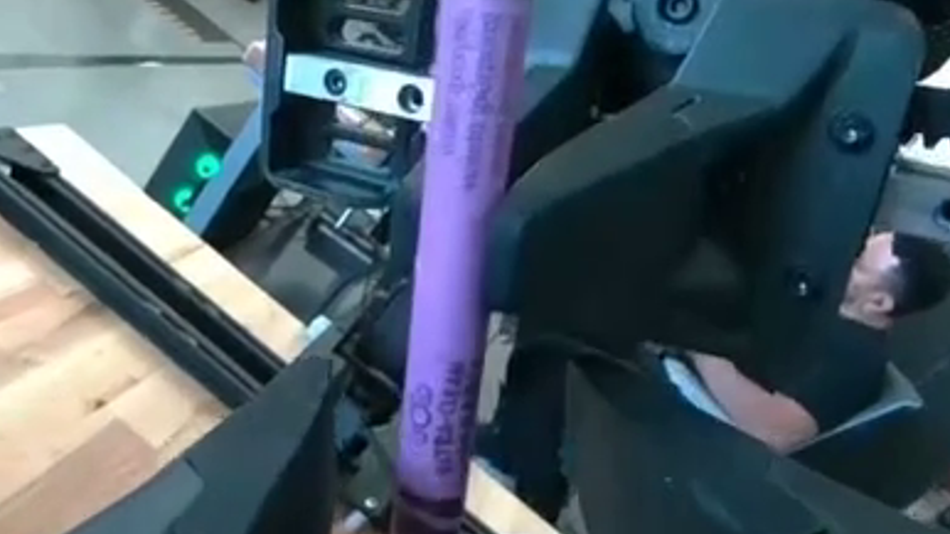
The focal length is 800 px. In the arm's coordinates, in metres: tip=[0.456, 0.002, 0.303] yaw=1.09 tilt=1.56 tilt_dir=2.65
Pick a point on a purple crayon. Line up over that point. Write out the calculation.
Purple crayon: pixel (454, 178)
Spot straight below the gripper: (460, 396)
Error right in the picture ~ -0.023 m
Error up in the picture ~ -0.014 m, after correcting for the viewing angle (in raw pixels, the point is above the landing spot)
Picture right, in the arm's axes = (cos(yaw), sin(yaw)) = (cos(1.09), sin(1.09)) = (0.462, 0.887)
Picture up, in the arm's axes = (-sin(yaw), cos(yaw)) = (-0.887, 0.462)
Move = error right * picture right + error up * picture up = -0.023 * (0.462, 0.887) + (-0.014) * (-0.887, 0.462) = (0.002, -0.027) m
Target = tip + move = (0.456, 0.002) + (0.002, -0.027) = (0.458, -0.025) m
Length of the move = sqrt(0.002**2 + (-0.027)**2) = 0.027 m
Already lined up (within 0.02 m)? 0.027 >= 0.02, so no
